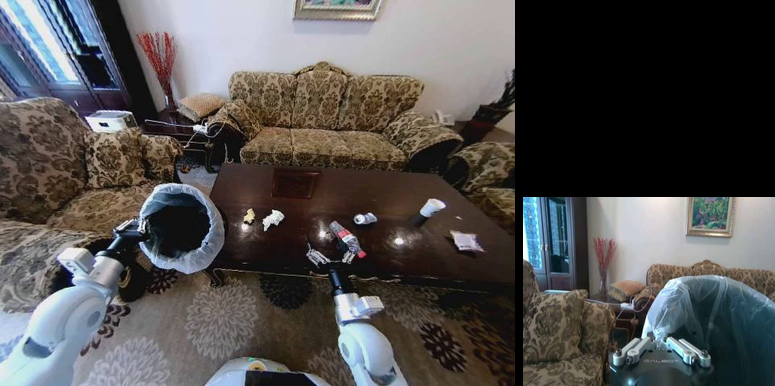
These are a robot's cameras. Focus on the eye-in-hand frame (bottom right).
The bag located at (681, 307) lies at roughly 22.9cm from the camera.
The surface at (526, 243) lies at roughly 200.0cm from the camera.
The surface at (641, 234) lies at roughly 229.6cm from the camera.
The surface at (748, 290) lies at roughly 24.9cm from the camera.
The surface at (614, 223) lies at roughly 229.6cm from the camera.
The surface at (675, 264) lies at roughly 232.5cm from the camera.
